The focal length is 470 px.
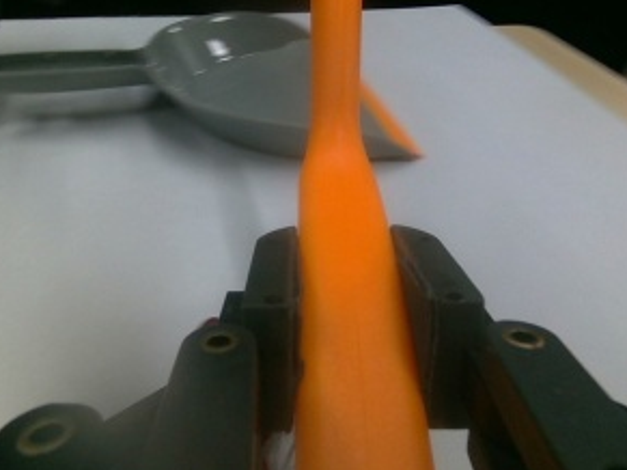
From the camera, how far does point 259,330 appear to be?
7.6 centimetres

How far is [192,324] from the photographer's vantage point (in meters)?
0.18

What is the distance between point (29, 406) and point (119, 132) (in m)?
0.18

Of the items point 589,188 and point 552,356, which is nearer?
point 552,356

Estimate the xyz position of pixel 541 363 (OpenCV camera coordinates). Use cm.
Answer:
(3.1, 1.8, 6.4)

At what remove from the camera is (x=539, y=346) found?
69mm

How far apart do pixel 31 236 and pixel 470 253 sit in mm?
205

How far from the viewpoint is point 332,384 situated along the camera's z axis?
0.08 meters

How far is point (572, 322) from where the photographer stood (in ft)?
0.64

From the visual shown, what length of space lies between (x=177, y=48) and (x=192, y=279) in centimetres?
19.0

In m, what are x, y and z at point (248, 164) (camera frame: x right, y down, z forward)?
(-0.037, -0.040, 0.264)

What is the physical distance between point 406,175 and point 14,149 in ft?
0.74

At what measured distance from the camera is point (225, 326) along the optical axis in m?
0.07

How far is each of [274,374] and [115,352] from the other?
0.382ft

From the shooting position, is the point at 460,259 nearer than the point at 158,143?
Yes

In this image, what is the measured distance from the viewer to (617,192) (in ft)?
0.87

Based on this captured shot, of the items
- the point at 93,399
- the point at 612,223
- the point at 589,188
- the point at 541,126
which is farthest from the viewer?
the point at 541,126

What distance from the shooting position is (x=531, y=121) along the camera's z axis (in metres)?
0.32

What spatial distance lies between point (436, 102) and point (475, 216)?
0.13 metres

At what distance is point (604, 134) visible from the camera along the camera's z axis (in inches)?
12.39

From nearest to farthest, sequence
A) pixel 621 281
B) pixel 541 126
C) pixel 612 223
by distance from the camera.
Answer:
1. pixel 621 281
2. pixel 612 223
3. pixel 541 126

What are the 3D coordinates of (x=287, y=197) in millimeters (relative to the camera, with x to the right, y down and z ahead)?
(-14, -20, 244)

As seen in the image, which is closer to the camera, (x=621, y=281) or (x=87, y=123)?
(x=621, y=281)
